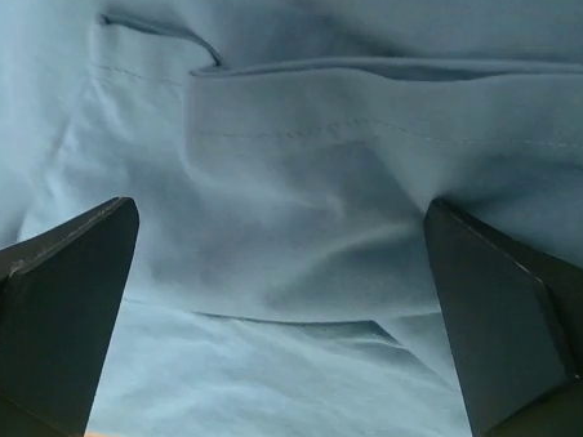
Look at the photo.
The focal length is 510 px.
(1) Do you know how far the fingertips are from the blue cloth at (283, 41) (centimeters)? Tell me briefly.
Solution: roughly 5.0 cm
